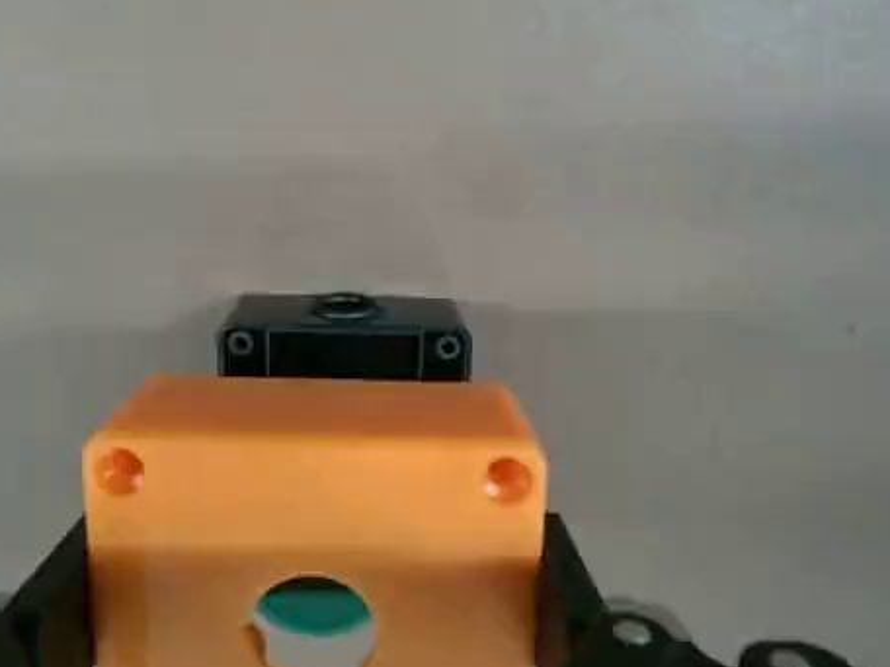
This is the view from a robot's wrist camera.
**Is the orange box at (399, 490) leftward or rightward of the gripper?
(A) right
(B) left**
A

